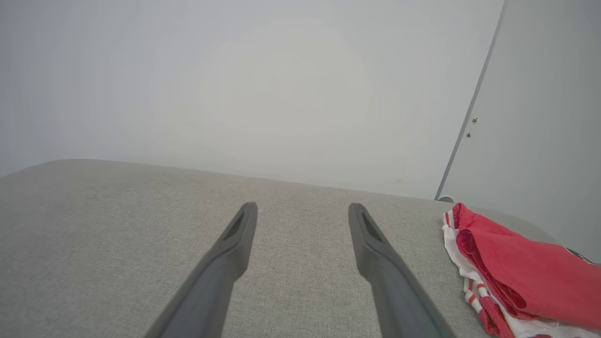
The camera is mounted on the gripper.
The camera's distance to point (464, 186) comes out to 57.8cm.
The camera's distance to point (427, 168) comes out to 56.4cm.
The camera's distance to point (292, 118) comes out to 56.2cm.
The camera's distance to point (442, 74) comes out to 46.8cm.
The camera's distance to point (501, 83) comes out to 45.9cm.
The camera's distance to point (442, 176) comes out to 56.8cm.
